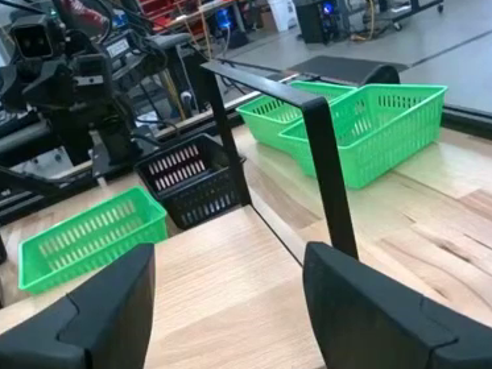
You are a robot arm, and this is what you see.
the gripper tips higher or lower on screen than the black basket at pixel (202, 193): lower
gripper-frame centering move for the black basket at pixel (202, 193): 0.7 centimetres to the right, then 12.5 centimetres down
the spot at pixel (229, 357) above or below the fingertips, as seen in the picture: below
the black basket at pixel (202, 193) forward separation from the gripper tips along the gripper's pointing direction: 37.1 centimetres
